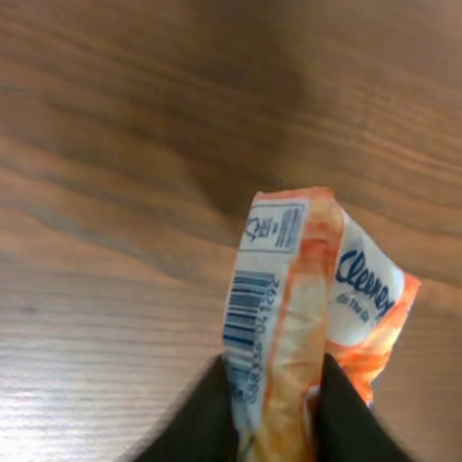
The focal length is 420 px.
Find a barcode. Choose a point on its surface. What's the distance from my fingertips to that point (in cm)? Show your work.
Where the fingertips would meet: pixel (263, 379), depth ≈ 9.5 cm
Barcode: pixel (252, 281), depth ≈ 7.9 cm
Forward = object depth - fingertip depth = 7.9 - 9.5 = -1.6 cm
Right of the fingertips ≈ -0.2 cm
Down from the fingertips ≈ -2.4 cm
Total distance = √(forward² + right² + down²) = √((-1.6)² + (-0.2)² + (-2.4)²) = 2.9 cm
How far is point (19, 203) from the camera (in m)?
0.158
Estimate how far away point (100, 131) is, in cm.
16.8
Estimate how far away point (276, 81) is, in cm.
19.8
